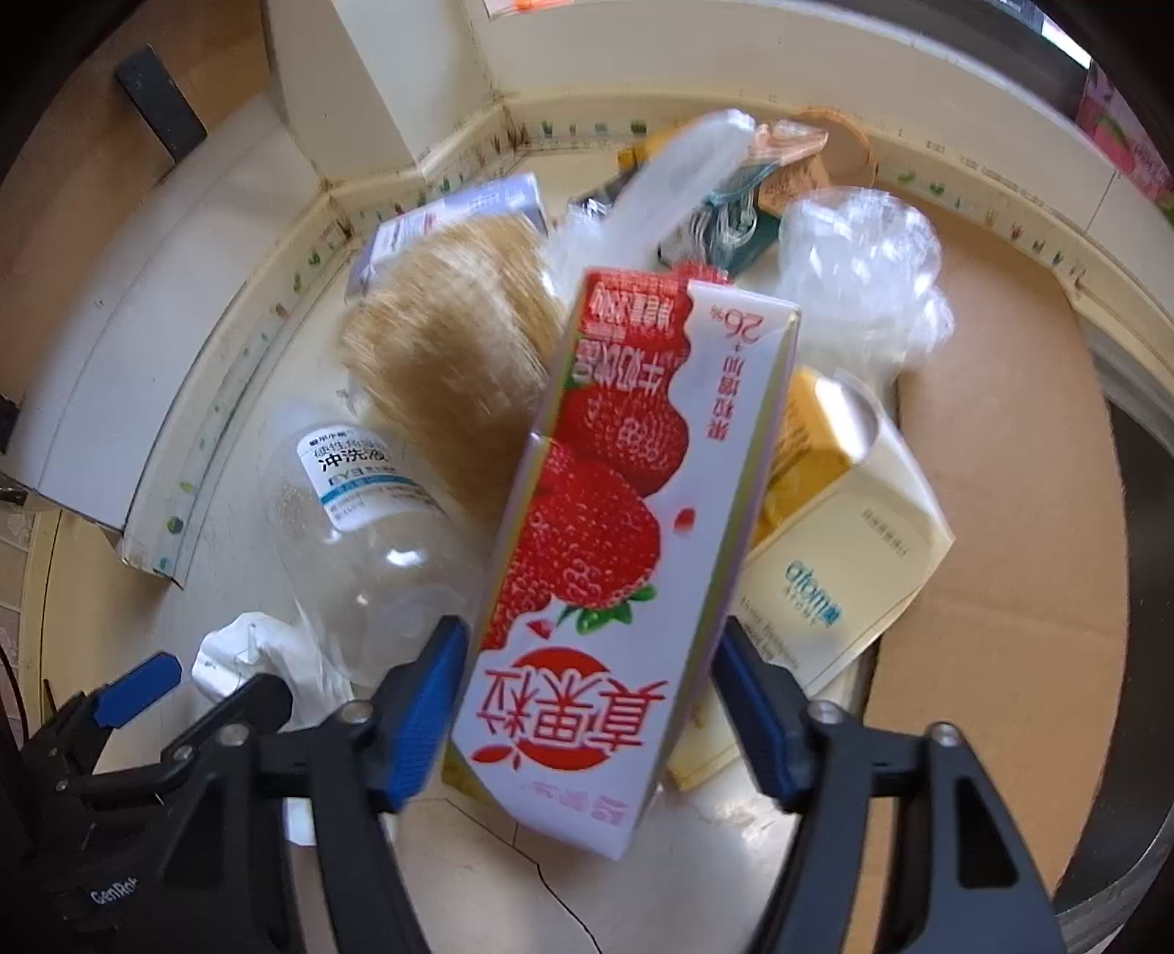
1. To pan the camera from the bottle @ (353, 514) toward the yellow leaflet, which way should it turn, right or left?
[A] left
[B] right
B
2. If x runs from the photo's left edge rightward, is the yellow leaflet's x minus the bottle @ (353, 514)'s x negative?
[A] yes
[B] no
B
